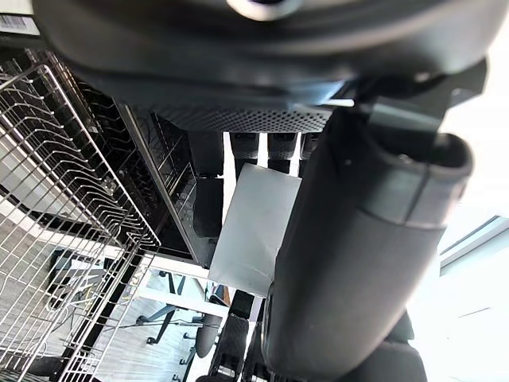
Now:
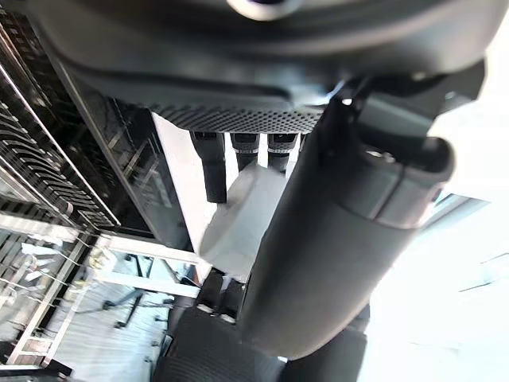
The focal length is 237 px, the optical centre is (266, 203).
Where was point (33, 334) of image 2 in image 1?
[79, 352]
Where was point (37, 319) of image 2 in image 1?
[85, 338]
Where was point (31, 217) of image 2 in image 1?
[82, 237]
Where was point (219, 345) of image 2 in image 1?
out of view
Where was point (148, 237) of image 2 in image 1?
[186, 258]
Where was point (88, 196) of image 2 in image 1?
[134, 218]
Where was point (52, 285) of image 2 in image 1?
[98, 303]
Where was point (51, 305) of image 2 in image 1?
[96, 322]
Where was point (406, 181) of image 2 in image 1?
moved
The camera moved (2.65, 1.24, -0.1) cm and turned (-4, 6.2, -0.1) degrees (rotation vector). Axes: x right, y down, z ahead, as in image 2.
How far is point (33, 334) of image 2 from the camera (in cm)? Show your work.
In image 1: (79, 352)
Lens distortion: too large to triangulate
Depth ~ 44.7 cm
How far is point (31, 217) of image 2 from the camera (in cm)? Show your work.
In image 1: (82, 237)
Lens distortion: small
With the camera's turn undone = (82, 237) rotated by (4, -6.2, 0.1) degrees = (39, 222)
Parallax in x = 39 - 31 = 8 px, too small to triangulate
Depth ~ 58.9 cm
